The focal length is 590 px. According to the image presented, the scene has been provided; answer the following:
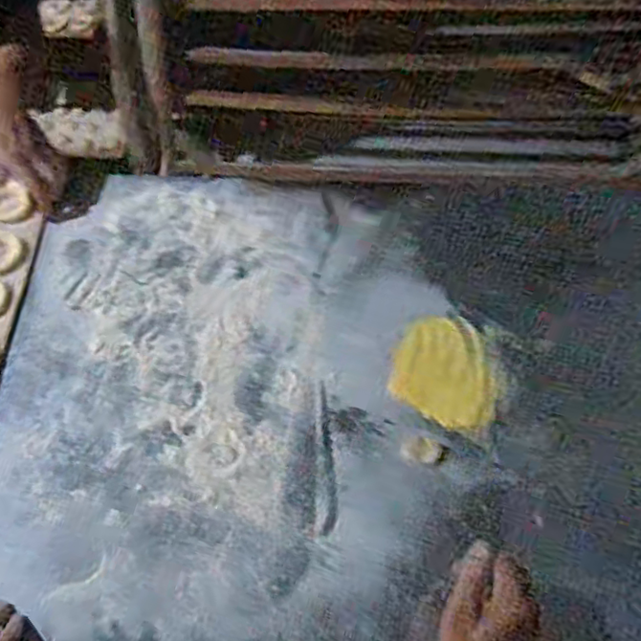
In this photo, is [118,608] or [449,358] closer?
[118,608]

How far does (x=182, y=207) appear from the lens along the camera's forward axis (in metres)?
0.804

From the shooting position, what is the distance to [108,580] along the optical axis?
523 mm

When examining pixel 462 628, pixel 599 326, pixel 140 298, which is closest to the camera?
pixel 462 628

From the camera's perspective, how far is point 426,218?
803 mm

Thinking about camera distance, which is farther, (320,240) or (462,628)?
(320,240)

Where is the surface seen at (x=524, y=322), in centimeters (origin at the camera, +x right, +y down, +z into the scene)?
(21.6, 0.7, 70.9)

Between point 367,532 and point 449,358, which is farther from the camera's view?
point 449,358

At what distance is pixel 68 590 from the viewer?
1.688 feet

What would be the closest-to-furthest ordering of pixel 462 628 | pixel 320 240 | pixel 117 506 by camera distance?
pixel 462 628 → pixel 117 506 → pixel 320 240

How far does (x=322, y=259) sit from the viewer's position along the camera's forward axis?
0.775 m

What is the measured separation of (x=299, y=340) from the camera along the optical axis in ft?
2.320

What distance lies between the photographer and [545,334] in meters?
0.689

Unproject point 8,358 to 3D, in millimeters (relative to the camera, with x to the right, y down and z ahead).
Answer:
(-367, 42, 640)

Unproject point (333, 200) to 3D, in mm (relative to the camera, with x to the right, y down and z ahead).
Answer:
(11, -157, 832)

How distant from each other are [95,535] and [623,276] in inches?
22.78

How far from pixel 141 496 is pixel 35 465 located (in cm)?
12.2

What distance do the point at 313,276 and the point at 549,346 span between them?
0.272 meters

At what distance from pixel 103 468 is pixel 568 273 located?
20.97 inches

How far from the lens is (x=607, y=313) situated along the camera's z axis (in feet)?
2.122

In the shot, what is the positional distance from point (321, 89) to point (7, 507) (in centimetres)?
76.5

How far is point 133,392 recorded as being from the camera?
641 mm

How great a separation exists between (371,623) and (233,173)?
0.607 m
